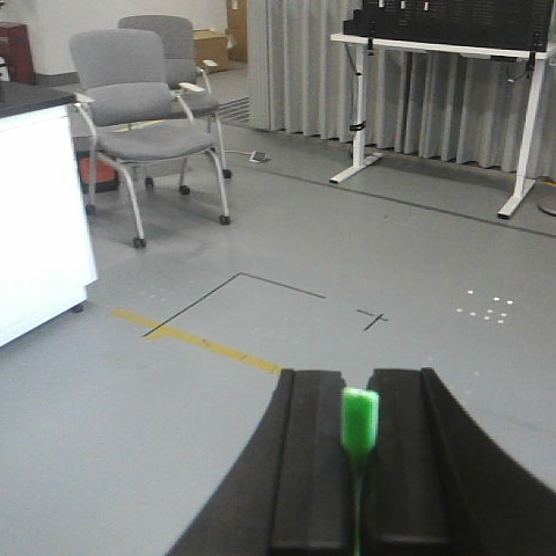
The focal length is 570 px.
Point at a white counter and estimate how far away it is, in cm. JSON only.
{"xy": [34, 220], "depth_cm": 180.7}
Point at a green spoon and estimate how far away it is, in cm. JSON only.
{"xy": [360, 418], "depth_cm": 9.9}
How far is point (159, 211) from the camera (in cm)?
292.3
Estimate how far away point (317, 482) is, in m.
0.09
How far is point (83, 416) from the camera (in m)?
1.61
